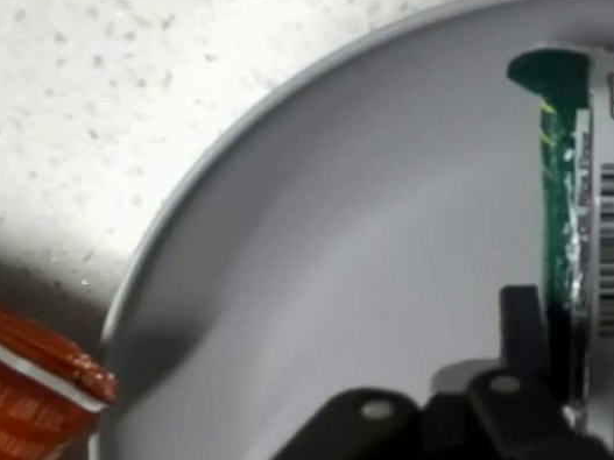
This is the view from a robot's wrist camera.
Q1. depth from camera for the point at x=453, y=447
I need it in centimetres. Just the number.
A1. 11.7

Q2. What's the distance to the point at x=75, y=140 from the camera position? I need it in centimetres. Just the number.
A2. 22.4

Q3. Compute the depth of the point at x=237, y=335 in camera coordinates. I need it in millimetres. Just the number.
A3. 223

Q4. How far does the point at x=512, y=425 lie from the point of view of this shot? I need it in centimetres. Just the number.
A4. 11.1

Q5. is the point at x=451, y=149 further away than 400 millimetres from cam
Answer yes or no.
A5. no

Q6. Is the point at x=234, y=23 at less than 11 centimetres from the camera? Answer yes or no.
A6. no

